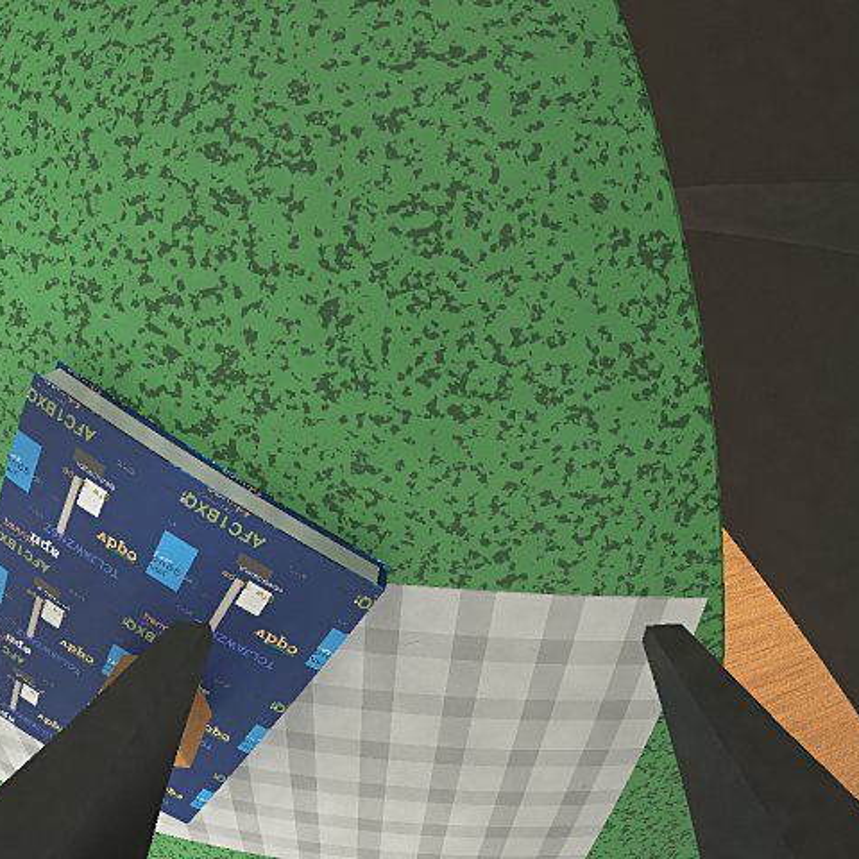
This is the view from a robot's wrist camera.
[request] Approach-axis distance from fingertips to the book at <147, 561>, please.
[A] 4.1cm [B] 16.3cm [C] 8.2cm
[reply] C
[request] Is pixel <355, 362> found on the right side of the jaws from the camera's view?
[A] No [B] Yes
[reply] A
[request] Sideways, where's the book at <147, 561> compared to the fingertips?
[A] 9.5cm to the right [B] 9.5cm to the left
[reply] B
